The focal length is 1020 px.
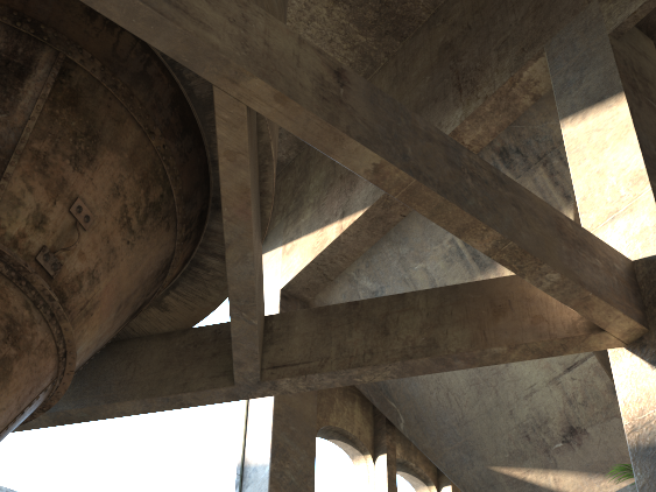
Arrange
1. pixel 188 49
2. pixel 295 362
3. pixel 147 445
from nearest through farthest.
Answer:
pixel 188 49 < pixel 295 362 < pixel 147 445

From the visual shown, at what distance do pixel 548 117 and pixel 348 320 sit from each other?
3.60 meters

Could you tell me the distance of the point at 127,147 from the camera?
6.00 m

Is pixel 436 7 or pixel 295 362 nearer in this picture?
pixel 295 362

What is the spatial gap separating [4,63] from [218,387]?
111 inches

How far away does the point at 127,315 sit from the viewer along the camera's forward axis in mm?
6592

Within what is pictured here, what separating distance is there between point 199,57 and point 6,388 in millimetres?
2028

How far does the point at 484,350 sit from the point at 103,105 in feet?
9.80

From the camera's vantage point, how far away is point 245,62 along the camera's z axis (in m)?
5.54

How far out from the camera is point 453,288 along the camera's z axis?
24.5ft

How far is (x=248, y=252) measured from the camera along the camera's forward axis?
638cm

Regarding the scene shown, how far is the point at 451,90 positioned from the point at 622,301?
441cm

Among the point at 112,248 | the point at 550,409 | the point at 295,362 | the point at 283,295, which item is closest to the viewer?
the point at 112,248

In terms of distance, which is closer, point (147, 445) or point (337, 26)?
point (337, 26)

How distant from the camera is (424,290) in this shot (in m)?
7.52

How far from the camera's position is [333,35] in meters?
12.2

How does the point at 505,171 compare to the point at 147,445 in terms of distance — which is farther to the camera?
the point at 147,445

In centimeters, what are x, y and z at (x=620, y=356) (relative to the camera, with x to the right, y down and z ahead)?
(194, 74, 694)

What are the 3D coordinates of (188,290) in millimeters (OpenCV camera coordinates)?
(-1035, 329, 7551)

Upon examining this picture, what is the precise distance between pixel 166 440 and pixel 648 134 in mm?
21942

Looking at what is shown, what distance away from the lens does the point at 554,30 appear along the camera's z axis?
381 inches

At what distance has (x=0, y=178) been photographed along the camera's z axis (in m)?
5.39

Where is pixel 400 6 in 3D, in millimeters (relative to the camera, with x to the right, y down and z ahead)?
(780, -2623, 11924)
